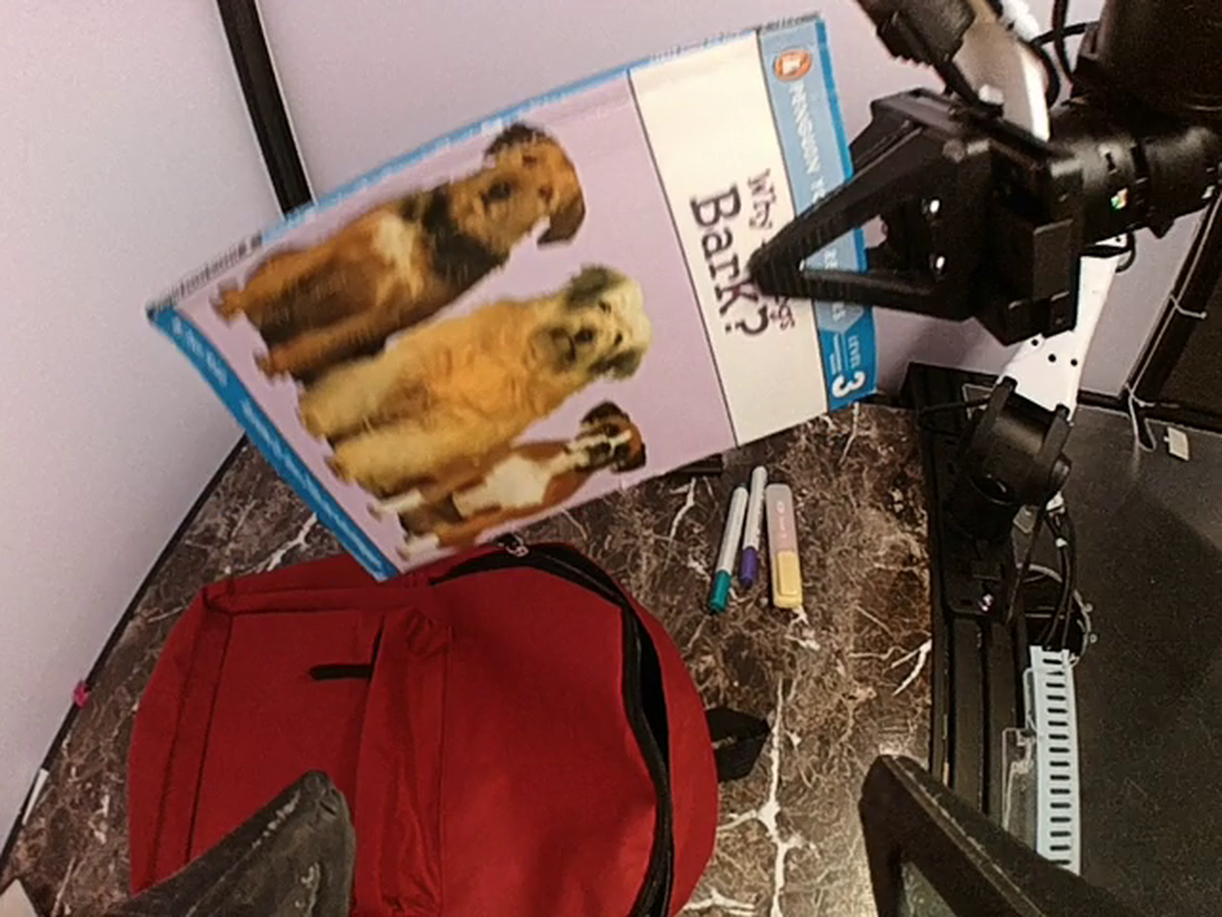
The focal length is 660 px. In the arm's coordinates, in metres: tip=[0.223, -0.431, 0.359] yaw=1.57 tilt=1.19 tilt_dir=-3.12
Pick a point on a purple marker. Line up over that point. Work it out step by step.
Purple marker: pixel (749, 572)
Spot straight below the gripper: below the image
Gap right in the image ≈ 0.095 m
Gap up in the image ≈ 0.263 m
Image right, in the arm's axes = (cos(yaw), sin(yaw)) = (cos(1.57), sin(1.57)) = (0.001, 1.000)
Image up, in the arm's axes = (-sin(yaw), cos(yaw)) = (-1.000, 0.001)
Move = gap right * image right + gap up * image up = 0.095 * (0.001, 1.000) + 0.263 * (-1.000, 0.001) = (-0.263, 0.095) m
Goal = tip + move = (0.223, -0.431) + (-0.263, 0.095) = (-0.040, -0.336) m
Length of the move = sqrt((-0.263)^2 + 0.095^2) = 0.280 m
Lined up already (within 0.02 m)? 0.280 >= 0.02, so no
